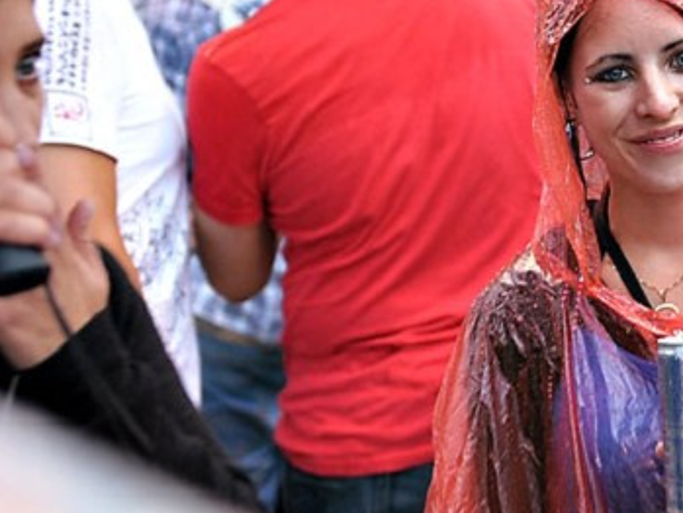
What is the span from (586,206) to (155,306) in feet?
4.18

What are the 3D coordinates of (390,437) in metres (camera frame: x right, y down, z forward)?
(0.10, 0.37, 3.75)

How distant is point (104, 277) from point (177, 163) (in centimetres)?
140

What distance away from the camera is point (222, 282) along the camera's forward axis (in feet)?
13.2

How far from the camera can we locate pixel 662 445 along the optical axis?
2.31 m

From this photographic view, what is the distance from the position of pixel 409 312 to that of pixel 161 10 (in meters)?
1.60

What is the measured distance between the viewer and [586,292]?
249cm

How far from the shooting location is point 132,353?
7.68 feet

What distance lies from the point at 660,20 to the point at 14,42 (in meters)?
0.89

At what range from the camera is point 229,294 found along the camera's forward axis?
13.4 ft

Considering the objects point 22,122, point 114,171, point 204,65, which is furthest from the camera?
point 204,65

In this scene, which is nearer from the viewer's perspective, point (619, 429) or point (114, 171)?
point (619, 429)

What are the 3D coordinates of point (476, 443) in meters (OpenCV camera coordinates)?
(0.19, 0.27, 2.57)

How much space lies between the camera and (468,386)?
8.44 feet

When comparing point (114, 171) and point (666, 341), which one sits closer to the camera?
point (666, 341)

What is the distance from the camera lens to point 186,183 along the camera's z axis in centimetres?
391

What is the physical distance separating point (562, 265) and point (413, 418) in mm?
1269

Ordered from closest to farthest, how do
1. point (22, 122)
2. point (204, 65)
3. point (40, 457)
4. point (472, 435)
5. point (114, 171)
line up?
1. point (40, 457)
2. point (22, 122)
3. point (472, 435)
4. point (114, 171)
5. point (204, 65)

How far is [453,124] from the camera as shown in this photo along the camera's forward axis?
12.2ft

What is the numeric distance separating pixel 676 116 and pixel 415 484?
1.47m

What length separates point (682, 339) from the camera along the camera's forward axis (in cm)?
219

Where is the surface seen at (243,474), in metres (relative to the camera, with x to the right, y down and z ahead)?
(-0.12, 0.28, 2.35)

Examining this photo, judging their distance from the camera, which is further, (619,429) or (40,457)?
(619,429)
